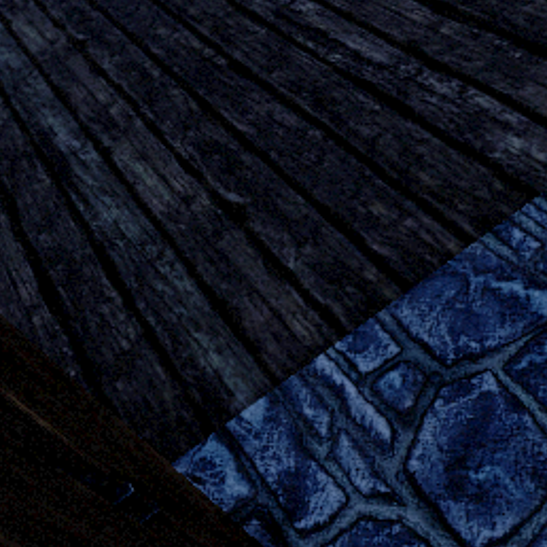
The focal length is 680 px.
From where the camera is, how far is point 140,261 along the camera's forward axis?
2.64 m

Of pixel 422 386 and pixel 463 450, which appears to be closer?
pixel 463 450

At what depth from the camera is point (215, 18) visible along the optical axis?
3651 mm

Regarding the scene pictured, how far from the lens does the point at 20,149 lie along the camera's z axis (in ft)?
11.6

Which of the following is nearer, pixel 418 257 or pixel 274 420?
pixel 274 420

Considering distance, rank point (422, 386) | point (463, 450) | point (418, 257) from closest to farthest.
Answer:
point (463, 450) → point (422, 386) → point (418, 257)

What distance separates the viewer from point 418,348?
1.94 m

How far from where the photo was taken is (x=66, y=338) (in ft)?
8.28

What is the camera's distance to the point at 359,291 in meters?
2.16

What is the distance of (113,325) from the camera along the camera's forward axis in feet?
8.10

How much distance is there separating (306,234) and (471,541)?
1211mm

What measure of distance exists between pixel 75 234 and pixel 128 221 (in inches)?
10.1

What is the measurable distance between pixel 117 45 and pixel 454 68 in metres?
1.97

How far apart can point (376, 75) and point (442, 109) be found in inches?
15.5

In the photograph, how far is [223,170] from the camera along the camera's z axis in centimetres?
282

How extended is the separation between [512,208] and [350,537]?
3.76ft

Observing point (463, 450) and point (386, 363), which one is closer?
point (463, 450)

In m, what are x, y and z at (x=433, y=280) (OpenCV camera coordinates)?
(0.49, 0.03, 2.08)

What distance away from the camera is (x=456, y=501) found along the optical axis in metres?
1.62

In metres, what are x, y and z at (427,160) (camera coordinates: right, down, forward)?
(0.54, -0.38, 2.43)

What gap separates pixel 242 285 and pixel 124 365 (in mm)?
495

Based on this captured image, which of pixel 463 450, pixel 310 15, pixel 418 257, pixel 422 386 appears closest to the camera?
pixel 463 450

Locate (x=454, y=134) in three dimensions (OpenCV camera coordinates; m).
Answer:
(0.64, -0.48, 2.47)
